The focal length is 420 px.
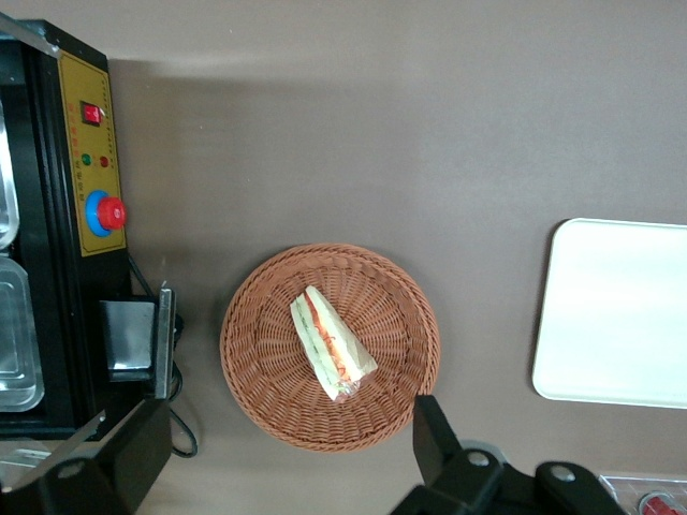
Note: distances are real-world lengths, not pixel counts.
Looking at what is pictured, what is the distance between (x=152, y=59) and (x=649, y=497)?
0.96 meters

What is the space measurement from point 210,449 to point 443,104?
24.01 inches

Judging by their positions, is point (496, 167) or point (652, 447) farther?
point (652, 447)

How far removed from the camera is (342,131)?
56.0 cm

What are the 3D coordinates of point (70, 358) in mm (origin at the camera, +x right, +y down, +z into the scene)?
(-323, 112, 484)

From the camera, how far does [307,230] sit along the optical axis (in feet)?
1.91

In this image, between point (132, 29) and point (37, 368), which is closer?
point (37, 368)

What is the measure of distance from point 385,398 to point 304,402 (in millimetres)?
120

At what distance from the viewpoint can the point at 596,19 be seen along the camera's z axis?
20.83 inches

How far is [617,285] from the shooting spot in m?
0.58

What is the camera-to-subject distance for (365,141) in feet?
1.84

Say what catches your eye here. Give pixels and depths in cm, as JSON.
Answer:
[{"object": "red stop button", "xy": [106, 214], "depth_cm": 51.2}, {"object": "large cream tray", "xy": [618, 312], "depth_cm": 58.8}, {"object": "round reddish-brown wicker basket", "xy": [258, 374], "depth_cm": 59.4}]

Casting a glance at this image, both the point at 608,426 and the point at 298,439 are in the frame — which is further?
the point at 608,426

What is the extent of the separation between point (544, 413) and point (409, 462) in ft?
0.71

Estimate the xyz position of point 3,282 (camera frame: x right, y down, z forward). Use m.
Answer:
(-0.400, 0.023, 0.483)

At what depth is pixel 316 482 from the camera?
2.121ft

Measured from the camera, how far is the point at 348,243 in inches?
23.01

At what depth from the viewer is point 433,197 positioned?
0.57 meters
